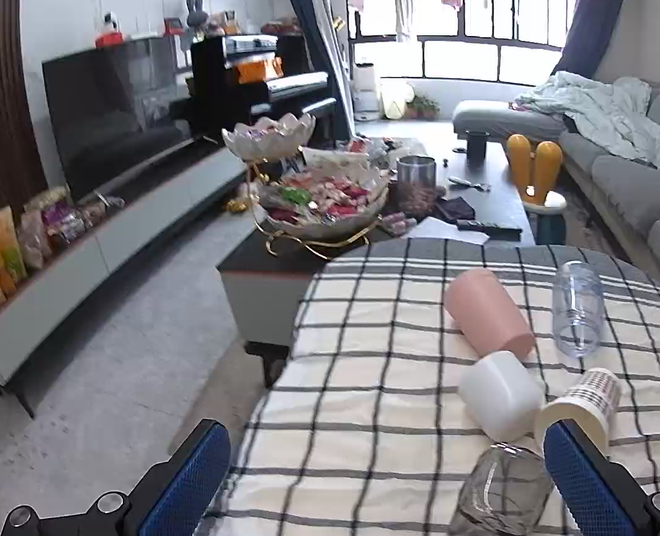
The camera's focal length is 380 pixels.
**Question:** Taking 20 cm as the threshold, is pixel (323,500) beyond it from the camera?
[1] No
[2] Yes
**Answer:** 2

**Question:** depth from camera for pixel (618,137)
[1] 155 cm
[2] 88 cm
**Answer:** 1

**Question:** Looking at this photo, what's the depth of pixel (498,435)?
[1] 28 cm
[2] 20 cm
**Answer:** 1

